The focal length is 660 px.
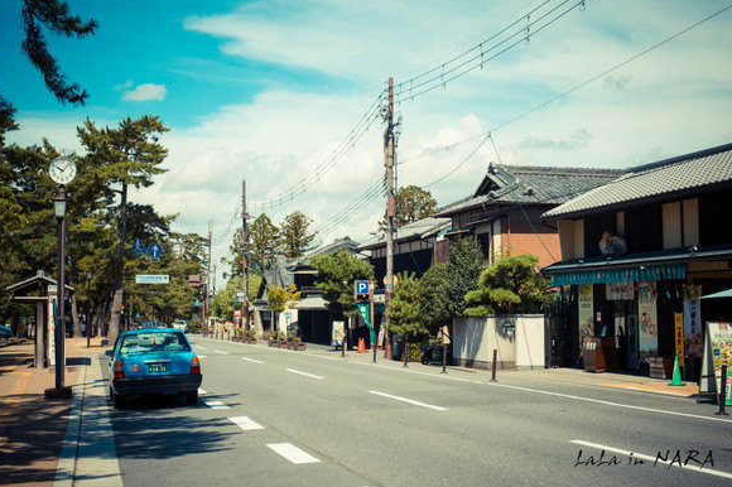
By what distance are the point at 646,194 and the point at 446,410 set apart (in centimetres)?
1149

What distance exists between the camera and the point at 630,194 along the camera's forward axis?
22.2 metres

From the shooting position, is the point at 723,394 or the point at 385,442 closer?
the point at 385,442

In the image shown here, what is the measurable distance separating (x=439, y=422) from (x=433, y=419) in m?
0.32

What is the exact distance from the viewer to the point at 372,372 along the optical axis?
2343 cm

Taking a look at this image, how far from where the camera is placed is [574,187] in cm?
3482

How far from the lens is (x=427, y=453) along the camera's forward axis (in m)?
8.94

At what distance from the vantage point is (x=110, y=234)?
5866cm

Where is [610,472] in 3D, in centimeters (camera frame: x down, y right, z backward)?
(269, 287, -783)

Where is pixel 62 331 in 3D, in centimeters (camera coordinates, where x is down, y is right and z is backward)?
(216, -746, -1630)

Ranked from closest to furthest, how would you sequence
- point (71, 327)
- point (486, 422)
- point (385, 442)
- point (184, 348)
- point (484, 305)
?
point (385, 442), point (486, 422), point (184, 348), point (484, 305), point (71, 327)

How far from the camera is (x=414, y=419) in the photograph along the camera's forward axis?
473 inches

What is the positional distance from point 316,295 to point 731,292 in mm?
48637

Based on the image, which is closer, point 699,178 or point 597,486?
point 597,486

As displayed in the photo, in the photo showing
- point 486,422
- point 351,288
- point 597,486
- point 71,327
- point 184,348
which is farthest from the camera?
point 71,327

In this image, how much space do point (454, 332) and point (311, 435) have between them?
746 inches

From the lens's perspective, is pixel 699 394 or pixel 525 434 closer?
pixel 525 434

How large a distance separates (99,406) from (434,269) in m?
17.6

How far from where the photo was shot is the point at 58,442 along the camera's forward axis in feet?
33.6

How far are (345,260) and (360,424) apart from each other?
34.7m

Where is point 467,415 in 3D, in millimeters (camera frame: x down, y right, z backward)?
(3249, 1916, -12542)

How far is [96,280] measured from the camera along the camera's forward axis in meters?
59.1

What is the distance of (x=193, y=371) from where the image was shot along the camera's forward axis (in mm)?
14098
